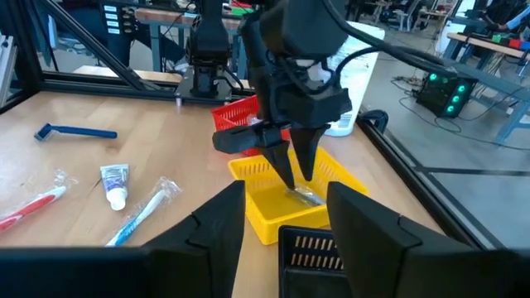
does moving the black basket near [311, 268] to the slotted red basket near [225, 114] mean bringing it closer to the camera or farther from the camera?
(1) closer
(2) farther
2
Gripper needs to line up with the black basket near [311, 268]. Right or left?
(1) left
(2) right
2
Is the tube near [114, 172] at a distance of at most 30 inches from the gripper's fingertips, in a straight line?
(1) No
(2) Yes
2
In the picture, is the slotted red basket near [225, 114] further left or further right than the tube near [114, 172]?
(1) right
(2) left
1
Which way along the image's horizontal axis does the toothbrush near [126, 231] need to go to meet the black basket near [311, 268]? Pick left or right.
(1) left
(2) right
2
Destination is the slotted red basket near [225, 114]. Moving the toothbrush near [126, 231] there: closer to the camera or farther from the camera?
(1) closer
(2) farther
2
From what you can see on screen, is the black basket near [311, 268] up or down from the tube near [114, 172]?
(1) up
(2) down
2
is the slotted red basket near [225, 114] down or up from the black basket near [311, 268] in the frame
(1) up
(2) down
1
